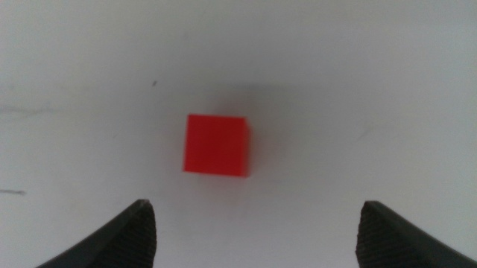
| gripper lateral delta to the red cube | 0.02 meters left |
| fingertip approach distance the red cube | 0.14 meters |
